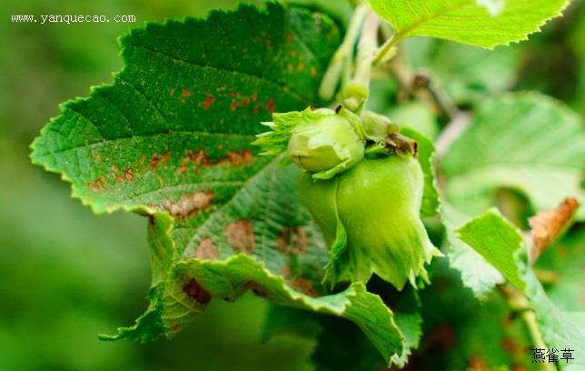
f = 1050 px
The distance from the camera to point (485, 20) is 22.3 centimetres.
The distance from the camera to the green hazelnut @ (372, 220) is 22.3 centimetres.
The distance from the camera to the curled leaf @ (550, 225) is 26.5 centimetres.
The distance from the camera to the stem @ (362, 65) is 24.0 centimetres.
